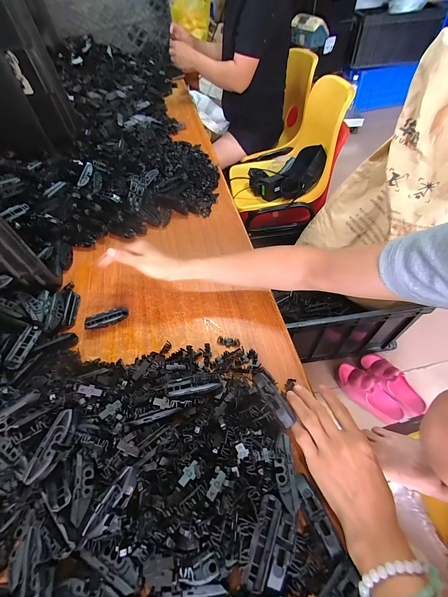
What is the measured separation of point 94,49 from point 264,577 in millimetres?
1664

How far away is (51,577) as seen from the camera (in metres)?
0.237

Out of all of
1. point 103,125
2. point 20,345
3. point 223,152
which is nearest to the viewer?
point 20,345

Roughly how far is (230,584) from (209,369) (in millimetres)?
215

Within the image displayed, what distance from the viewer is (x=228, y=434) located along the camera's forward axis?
29.6 centimetres

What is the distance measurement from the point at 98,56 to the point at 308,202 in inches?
42.89

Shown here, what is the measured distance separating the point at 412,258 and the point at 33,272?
0.561 metres

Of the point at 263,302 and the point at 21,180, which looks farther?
the point at 21,180

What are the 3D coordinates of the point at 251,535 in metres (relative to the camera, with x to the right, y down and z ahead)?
(0.026, 0.226, 0.242)

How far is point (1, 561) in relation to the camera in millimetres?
262

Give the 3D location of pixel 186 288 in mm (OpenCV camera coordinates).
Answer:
(-69, -18, 465)

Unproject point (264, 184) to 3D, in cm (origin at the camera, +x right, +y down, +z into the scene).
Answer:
(14.6, -41.0, 91.4)

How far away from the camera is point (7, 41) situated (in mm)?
694

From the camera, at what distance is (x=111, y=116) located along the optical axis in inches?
31.97

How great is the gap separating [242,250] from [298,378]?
27.9 cm

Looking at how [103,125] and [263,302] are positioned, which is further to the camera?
[103,125]

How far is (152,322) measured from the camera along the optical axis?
0.431 m

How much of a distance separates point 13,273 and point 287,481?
20.33 inches

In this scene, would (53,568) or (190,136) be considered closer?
(53,568)

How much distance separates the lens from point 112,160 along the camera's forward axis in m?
0.694

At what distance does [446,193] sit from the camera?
0.608 metres

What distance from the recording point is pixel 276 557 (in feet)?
0.775

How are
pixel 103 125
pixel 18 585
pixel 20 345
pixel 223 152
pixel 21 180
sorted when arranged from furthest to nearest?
pixel 223 152, pixel 103 125, pixel 21 180, pixel 20 345, pixel 18 585
